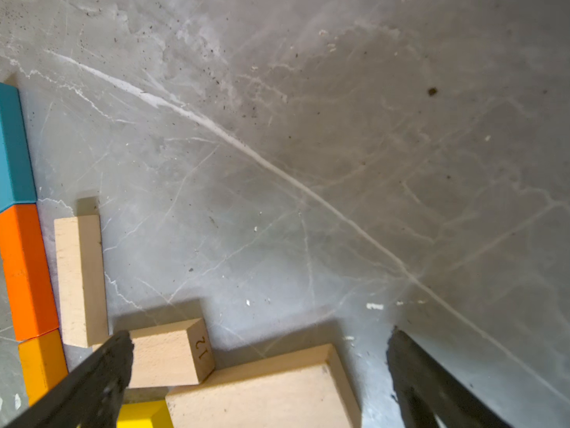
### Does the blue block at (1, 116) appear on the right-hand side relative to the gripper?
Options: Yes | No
No

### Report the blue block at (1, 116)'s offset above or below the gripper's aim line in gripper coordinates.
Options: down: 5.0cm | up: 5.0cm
up: 5.0cm

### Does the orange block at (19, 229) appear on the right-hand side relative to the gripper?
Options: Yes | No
No

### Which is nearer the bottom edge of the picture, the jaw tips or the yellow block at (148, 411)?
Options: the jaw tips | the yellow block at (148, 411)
the yellow block at (148, 411)

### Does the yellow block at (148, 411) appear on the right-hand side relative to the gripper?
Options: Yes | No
No

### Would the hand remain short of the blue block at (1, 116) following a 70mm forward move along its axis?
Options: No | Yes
Yes

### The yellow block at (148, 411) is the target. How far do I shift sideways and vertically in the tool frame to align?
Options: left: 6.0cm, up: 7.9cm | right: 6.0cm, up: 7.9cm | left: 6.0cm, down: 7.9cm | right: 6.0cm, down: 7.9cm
left: 6.0cm, down: 7.9cm

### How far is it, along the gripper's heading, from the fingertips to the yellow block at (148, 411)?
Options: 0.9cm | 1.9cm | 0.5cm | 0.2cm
1.9cm

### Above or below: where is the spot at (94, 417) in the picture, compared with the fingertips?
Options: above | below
below

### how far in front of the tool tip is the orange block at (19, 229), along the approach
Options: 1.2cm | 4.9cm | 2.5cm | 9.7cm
9.7cm

